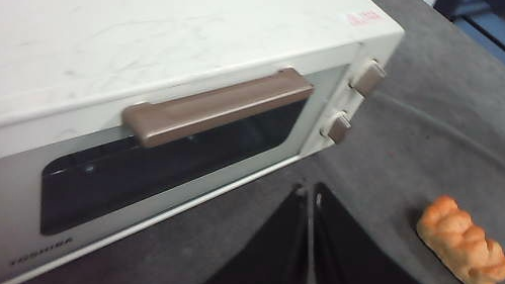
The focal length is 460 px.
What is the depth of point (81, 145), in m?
0.270
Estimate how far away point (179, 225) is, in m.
0.438
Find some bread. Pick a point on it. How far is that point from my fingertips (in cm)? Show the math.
Where the fingertips would meet: at (314, 197), depth ≈ 12.3 cm
Bread: at (461, 243), depth ≈ 49.9 cm
Ahead = object depth - fingertip depth = 49.9 - 12.3 = 37.6 cm
Right of the fingertips ≈ 16.2 cm
Down from the fingertips ≈ 13.9 cm
Distance = sqrt(ahead^2 + right^2 + down^2) = sqrt(37.6^2 + 16.2^2 + 13.9^2) = 43.2 cm
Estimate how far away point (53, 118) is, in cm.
24.2
